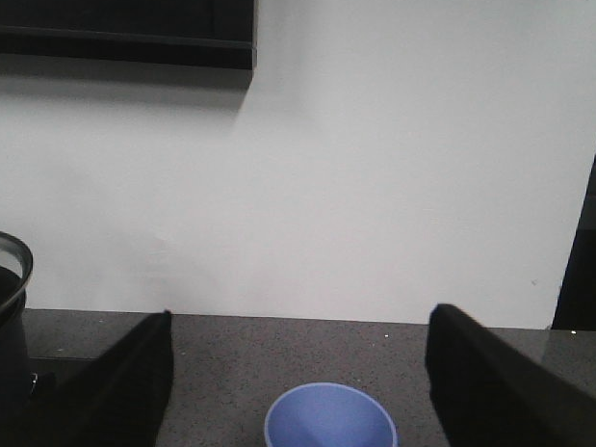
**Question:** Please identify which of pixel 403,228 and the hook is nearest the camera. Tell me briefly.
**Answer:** I don't see the hook anywhere in the frame.

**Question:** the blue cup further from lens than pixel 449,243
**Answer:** no

